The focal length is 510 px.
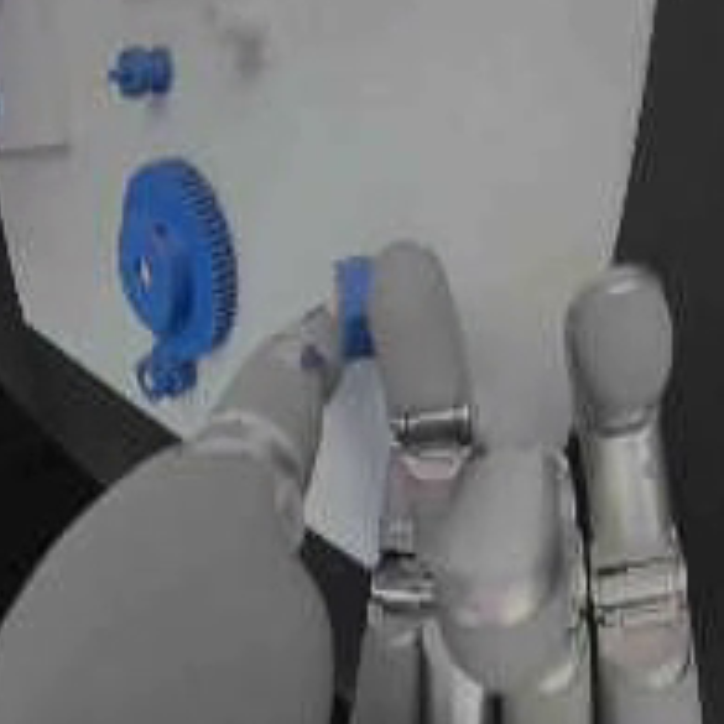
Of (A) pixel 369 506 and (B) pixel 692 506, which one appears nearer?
(B) pixel 692 506

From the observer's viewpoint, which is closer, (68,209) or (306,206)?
(306,206)

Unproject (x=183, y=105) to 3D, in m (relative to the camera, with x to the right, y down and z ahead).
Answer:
(-0.060, -0.072, 0.161)

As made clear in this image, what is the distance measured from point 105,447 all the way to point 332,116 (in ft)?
0.936

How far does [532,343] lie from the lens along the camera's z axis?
0.119m

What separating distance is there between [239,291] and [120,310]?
0.100 metres

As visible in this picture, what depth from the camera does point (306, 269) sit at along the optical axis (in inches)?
6.02

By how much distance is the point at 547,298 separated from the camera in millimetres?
114

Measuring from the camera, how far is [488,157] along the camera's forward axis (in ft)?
0.365

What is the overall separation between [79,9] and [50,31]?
0.022 meters

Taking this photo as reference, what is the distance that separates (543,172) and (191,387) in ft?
0.519

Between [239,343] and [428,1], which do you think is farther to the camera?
[239,343]

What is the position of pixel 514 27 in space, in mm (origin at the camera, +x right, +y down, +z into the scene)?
(32, -58, 98)

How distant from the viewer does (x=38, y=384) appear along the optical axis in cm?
39.6

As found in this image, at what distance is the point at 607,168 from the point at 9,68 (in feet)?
0.888

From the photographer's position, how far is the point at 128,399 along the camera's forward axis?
0.273 metres

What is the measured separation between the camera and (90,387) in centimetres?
30.8

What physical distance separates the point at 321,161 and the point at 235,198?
0.123ft

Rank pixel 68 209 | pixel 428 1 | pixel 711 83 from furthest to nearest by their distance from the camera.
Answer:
pixel 68 209, pixel 428 1, pixel 711 83

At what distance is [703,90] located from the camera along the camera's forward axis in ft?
0.269

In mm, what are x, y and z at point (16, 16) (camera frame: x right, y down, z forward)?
(-159, -140, 190)

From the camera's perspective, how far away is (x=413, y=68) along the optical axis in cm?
11.4

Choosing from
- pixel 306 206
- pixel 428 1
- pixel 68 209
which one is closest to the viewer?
pixel 428 1
